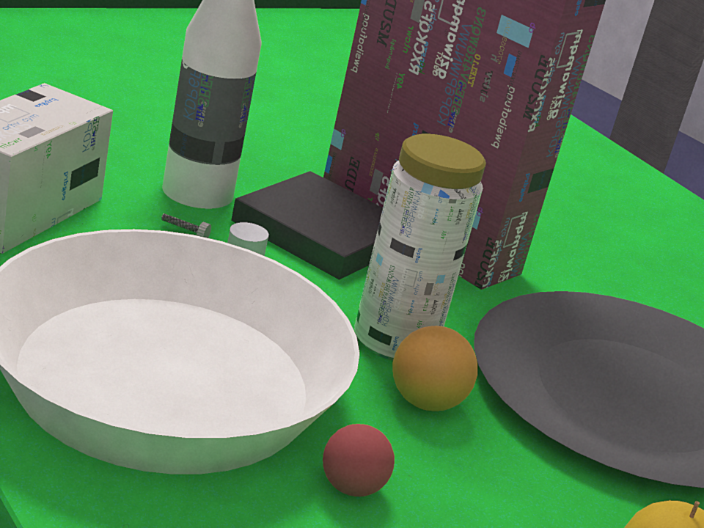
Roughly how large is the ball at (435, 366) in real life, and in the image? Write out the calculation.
Real span ≈ 5.5 cm
Edges: (435, 325), (435, 410)
Span in pixels = 410 - 325 = 85 px
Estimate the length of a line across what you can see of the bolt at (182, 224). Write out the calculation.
Real span ≈ 4.2 cm
Edges: (161, 219), (210, 231)
Span in pixels = sqrt((210 - 161)^2 + (231 - 219)^2) = 50 px
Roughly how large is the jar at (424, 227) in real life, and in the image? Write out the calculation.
Real span ≈ 16.0 cm
Edges: (392, 359), (447, 137)
Span in pixels = sqrt((447 - 392)^2 + (359 - 137)^2) = 229 px
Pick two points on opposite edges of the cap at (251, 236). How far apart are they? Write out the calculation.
Real span ≈ 3.0 cm
Edges: (229, 229), (266, 242)
Span in pixels = sqrt((266 - 229)^2 + (242 - 229)^2) = 39 px
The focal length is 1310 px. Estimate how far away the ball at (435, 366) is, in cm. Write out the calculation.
Depth = focal length * real span / span in pixels = 1310 * 5.5 / 85 = 84.8 cm
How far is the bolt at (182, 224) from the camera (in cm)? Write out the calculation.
Depth = focal length * real span / span in pixels = 1310 * 4.2 / 50 = 110.0 cm
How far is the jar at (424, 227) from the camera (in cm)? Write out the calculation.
Depth = focal length * real span / span in pixels = 1310 * 16.0 / 229 = 91.5 cm
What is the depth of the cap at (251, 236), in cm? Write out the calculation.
Depth = focal length * real span / span in pixels = 1310 * 3.0 / 39 = 100.8 cm
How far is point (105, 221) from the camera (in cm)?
101.6
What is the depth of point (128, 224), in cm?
102.1
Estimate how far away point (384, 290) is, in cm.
89.9
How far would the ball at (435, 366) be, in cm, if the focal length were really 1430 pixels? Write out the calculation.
Depth = focal length * real span / span in pixels = 1430 * 5.5 / 85 = 92.5 cm
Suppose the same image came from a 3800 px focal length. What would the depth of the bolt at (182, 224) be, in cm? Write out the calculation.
Depth = focal length * real span / span in pixels = 3800 * 4.2 / 50 = 319.2 cm
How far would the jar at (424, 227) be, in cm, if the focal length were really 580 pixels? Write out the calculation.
Depth = focal length * real span / span in pixels = 580 * 16.0 / 229 = 40.5 cm
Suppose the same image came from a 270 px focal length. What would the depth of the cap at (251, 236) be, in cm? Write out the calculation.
Depth = focal length * real span / span in pixels = 270 * 3.0 / 39 = 20.8 cm
